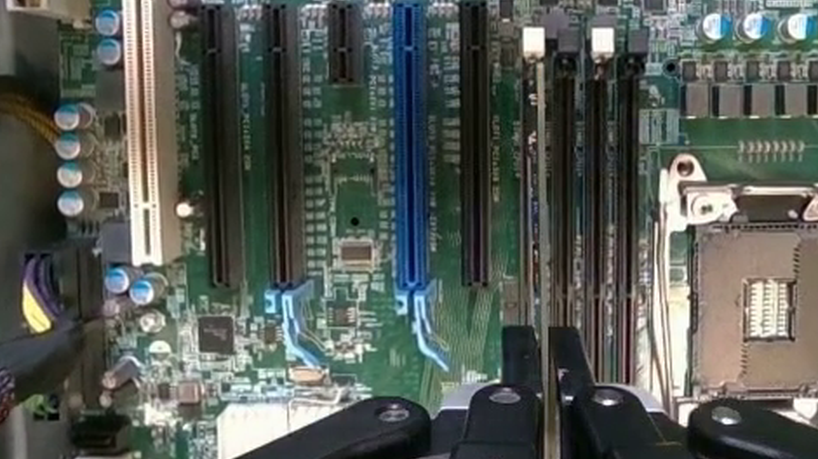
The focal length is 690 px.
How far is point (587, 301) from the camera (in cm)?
22.3
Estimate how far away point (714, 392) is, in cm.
22.5
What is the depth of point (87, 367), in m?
0.22
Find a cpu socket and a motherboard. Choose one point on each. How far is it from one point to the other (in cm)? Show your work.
Cpu socket: at (785, 292), depth ~ 22.5 cm
Motherboard: at (369, 235), depth ~ 22.6 cm
Offset in the image plane ~ 13.8 cm
Depth offset = 22.6 - 22.5 = 0.1 cm
Straight-line distance = sqrt(offset in the image plane**2 + depth offset**2) = sqrt(13.8**2 + 0.1**2) = 13.8 cm
